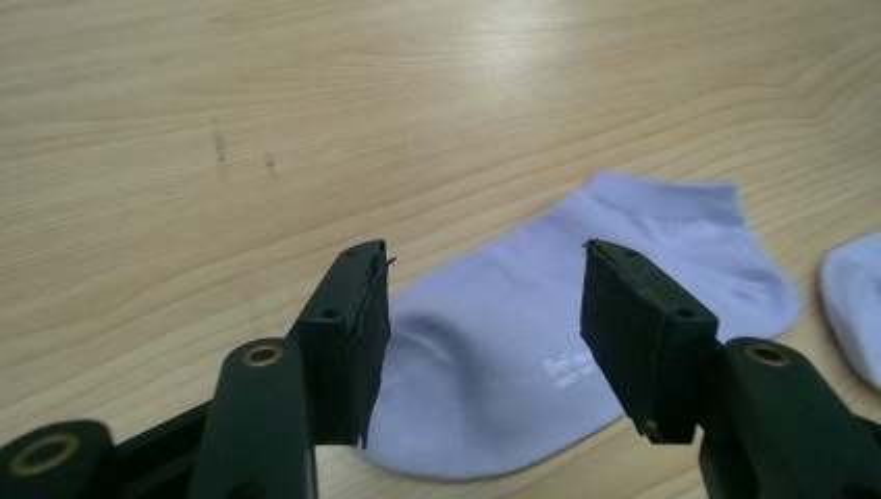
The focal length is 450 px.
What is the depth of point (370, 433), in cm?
14.9
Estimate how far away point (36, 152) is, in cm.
20.4
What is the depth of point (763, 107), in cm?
24.9
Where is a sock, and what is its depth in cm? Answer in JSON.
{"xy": [497, 396], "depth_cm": 15.4}
